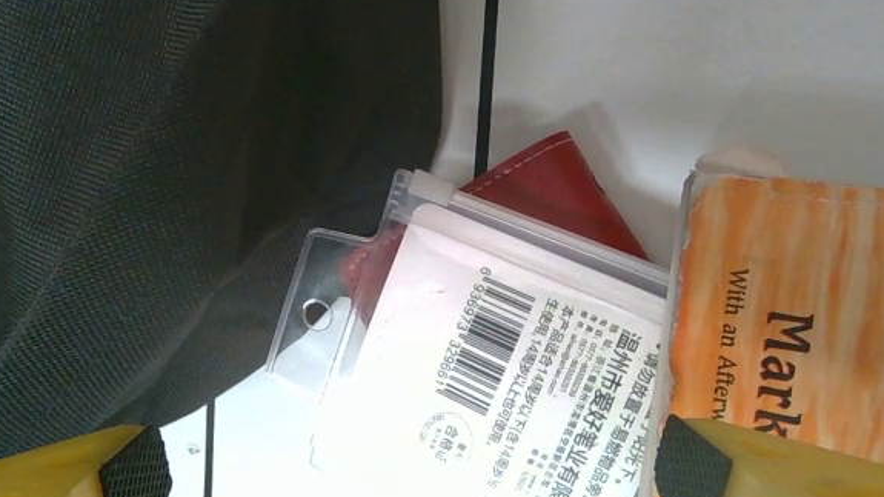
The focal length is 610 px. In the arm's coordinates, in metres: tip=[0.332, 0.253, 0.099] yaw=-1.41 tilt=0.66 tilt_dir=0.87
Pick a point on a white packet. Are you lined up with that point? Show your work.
White packet: at (506, 394)
Spot straight below the gripper: (528, 372)
Error right in the picture ~ -0.006 m
Error up in the picture ~ -0.005 m
Picture right, in the arm's axes = (cos(yaw), sin(yaw)) = (cos(-1.41), sin(-1.41)) = (0.160, -0.987)
Picture up, in the arm's axes = (-sin(yaw), cos(yaw)) = (0.987, 0.160)
Move = error right * picture right + error up * picture up = -0.006 * (0.160, -0.987) + (-0.005) * (0.987, 0.160) = (-0.006, 0.005) m
Target = tip + move = (0.332, 0.253) + (-0.006, 0.005) = (0.326, 0.258) m
Distance to move = sqrt((-0.006)**2 + 0.005**2) = 0.008 m
Lined up (within 0.02 m)? 0.008 < 0.02, so yes
